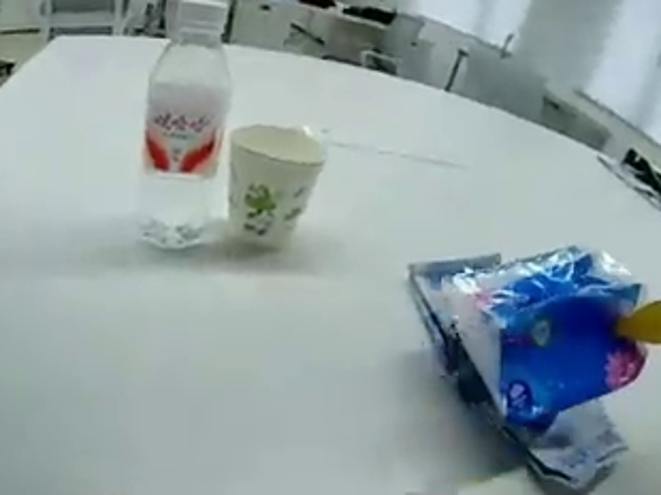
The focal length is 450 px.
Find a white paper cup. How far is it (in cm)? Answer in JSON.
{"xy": [276, 158], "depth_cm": 29.3}
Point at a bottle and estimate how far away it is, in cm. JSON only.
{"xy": [190, 82], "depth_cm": 25.0}
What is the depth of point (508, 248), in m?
0.46
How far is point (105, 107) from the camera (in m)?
0.52
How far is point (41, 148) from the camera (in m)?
0.41
